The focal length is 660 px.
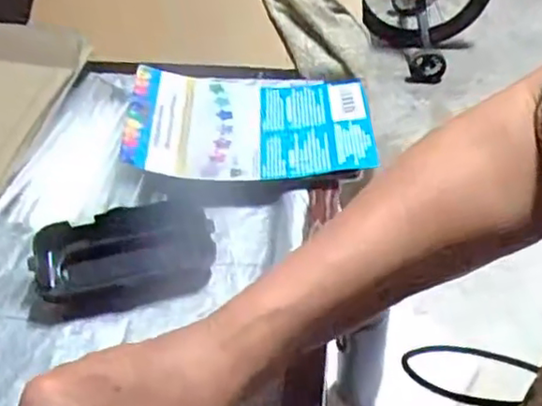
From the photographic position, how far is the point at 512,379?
0.971m

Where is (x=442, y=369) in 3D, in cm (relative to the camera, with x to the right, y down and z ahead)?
(25.1, 24.4, 96.3)

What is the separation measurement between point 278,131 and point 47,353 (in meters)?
0.228

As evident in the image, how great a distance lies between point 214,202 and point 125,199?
2.41 inches

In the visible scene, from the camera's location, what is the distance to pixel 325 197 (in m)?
0.460

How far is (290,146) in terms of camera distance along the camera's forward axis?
488mm

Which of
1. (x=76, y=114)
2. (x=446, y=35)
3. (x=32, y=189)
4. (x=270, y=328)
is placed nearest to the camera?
(x=270, y=328)

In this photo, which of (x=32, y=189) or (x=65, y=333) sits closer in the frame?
(x=65, y=333)

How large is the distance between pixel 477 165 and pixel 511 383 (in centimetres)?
75.0

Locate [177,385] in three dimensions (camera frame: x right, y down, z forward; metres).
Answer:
(-0.040, 0.078, 0.281)

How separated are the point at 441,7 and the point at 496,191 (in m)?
1.843

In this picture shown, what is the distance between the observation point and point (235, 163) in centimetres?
47.8

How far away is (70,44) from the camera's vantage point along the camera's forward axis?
585 millimetres

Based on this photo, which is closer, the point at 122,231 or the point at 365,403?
the point at 122,231

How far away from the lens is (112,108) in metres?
0.536

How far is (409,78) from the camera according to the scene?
6.047 ft

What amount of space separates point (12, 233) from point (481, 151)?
11.71 inches

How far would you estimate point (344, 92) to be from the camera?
521 millimetres

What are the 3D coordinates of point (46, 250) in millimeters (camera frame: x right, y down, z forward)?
(-144, 30, 424)

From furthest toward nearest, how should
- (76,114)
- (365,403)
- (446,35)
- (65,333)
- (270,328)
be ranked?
1. (446,35)
2. (365,403)
3. (76,114)
4. (65,333)
5. (270,328)

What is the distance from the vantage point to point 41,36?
58.0 cm

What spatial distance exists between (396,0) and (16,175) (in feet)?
5.514

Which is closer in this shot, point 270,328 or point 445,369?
point 270,328
